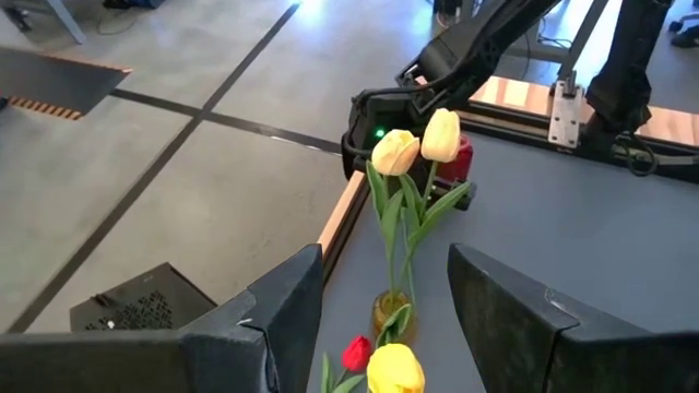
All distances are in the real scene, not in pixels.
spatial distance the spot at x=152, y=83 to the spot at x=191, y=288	74.0 inches
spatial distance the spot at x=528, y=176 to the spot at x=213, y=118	72.7 inches
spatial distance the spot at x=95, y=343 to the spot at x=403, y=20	110.5 inches
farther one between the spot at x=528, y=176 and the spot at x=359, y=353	The spot at x=528, y=176
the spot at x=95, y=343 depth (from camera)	1.4 inches
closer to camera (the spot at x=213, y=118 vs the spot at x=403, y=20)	The spot at x=213, y=118
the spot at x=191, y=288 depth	36.9 inches
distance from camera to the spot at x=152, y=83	89.5 inches
